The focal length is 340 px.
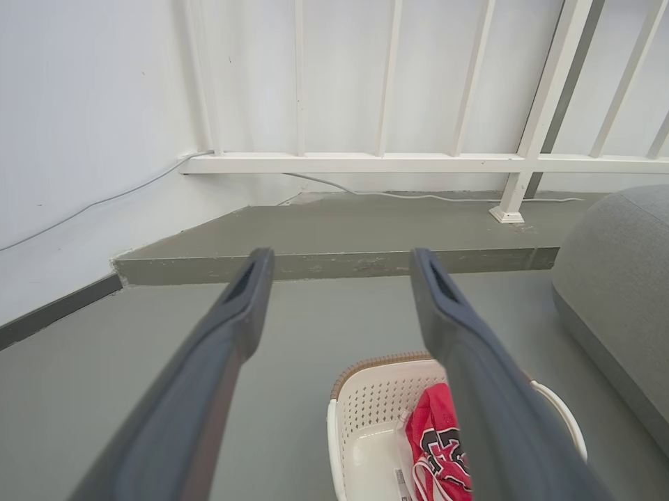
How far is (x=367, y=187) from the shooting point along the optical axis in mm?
1108

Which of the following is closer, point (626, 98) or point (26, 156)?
point (26, 156)

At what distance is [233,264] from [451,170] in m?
0.588

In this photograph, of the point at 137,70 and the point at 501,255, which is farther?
the point at 501,255

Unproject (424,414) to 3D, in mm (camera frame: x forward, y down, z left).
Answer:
(489, 233, -128)

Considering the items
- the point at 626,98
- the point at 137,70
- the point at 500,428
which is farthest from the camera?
the point at 626,98

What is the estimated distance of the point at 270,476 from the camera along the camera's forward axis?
0.494m

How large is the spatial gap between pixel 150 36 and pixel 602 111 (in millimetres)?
1239

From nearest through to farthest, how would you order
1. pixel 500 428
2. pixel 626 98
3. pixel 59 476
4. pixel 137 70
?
pixel 500 428 → pixel 59 476 → pixel 137 70 → pixel 626 98

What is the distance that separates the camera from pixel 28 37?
0.489 metres

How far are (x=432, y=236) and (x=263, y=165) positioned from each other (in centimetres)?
46.4

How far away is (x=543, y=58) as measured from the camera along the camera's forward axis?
96.9 cm

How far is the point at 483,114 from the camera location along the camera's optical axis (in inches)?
41.37

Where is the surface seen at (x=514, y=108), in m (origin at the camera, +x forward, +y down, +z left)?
(1.051, -0.446, -0.566)

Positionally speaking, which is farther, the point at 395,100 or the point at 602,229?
the point at 395,100

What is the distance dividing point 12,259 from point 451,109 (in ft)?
3.734

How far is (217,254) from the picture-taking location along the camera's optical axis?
79.4 centimetres

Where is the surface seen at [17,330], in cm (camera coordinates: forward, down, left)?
(64.8, 15.9, 62.9)

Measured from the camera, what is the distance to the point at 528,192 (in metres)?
1.111

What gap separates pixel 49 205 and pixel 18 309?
8.72 inches

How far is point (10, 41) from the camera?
1.554 ft

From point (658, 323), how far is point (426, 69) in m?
0.815

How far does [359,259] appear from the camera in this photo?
826 mm
